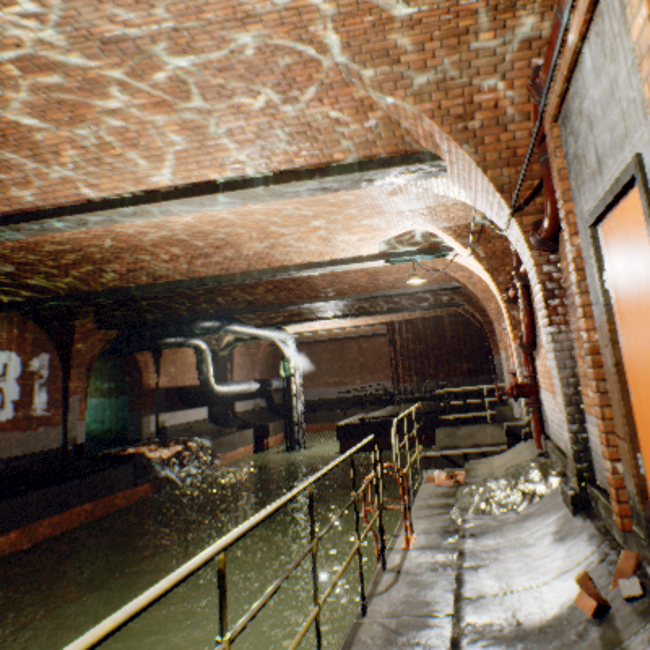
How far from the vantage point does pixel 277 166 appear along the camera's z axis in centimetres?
612

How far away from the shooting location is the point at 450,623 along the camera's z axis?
14.3ft

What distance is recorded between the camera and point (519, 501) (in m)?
6.51

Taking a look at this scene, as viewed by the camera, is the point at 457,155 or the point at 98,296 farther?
the point at 98,296

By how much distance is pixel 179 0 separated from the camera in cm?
371

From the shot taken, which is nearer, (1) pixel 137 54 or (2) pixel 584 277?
(2) pixel 584 277

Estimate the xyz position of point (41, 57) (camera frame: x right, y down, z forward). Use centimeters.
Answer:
(-233, -224, 440)

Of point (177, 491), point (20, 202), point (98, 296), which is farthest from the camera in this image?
point (177, 491)

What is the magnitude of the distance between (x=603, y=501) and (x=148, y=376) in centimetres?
2080

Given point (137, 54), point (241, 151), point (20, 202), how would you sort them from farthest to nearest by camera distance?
point (20, 202), point (241, 151), point (137, 54)

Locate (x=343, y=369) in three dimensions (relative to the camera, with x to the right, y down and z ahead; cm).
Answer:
(148, 283, 3652)

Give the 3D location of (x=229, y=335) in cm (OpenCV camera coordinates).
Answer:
(-456, 32, 2715)

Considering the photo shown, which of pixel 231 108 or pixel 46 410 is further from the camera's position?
pixel 46 410

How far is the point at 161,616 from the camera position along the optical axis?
18258 mm

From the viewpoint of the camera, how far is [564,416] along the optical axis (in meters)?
5.32

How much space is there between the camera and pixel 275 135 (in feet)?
18.3

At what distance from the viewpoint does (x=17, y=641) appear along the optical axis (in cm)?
1397

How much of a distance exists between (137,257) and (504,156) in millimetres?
8197

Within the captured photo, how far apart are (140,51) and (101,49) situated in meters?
0.30

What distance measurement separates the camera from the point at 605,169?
2.95m

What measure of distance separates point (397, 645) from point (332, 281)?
38.3 ft

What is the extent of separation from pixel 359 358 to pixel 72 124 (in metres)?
31.5

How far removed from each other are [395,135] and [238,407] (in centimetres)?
2675
